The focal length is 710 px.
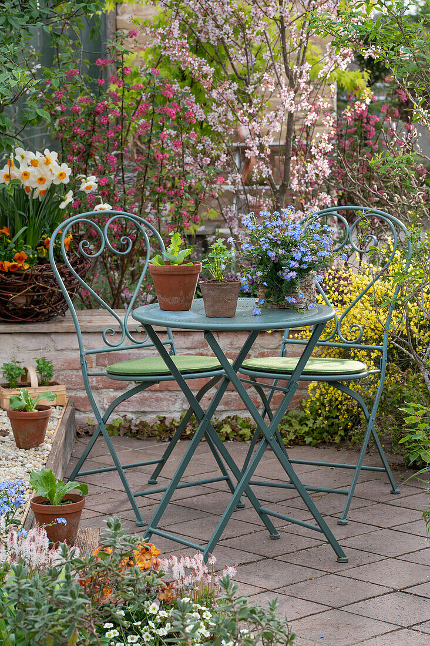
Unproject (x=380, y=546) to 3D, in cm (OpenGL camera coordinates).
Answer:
(55, -75, -235)

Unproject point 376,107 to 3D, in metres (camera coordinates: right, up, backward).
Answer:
(1.87, 2.49, -8.13)

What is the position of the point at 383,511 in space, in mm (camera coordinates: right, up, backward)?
(633, -710, -2650)

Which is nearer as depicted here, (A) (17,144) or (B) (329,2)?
(A) (17,144)

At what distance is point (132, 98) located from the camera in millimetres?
4617

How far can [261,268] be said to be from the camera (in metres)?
2.23

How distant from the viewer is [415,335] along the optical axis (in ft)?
9.23

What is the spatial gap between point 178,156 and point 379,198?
132cm

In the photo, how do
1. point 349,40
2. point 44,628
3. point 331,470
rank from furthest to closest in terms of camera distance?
point 331,470, point 349,40, point 44,628

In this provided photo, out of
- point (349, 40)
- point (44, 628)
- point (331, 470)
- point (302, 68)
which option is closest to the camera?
point (44, 628)

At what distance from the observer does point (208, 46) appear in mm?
4848

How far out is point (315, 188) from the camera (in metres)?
5.01

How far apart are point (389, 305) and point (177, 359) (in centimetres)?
85

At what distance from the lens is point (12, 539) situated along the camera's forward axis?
65.4 inches

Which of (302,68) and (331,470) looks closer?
(331,470)

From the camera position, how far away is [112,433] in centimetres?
366

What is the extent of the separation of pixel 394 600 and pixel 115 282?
2956mm

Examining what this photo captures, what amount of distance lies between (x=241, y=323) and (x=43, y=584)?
937mm

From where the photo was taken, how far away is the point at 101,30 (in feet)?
18.7

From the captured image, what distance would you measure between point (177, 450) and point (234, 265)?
2.07 m

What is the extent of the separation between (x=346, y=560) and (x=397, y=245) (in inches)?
87.4

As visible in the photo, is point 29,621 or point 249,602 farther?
point 249,602

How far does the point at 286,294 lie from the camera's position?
7.48 ft
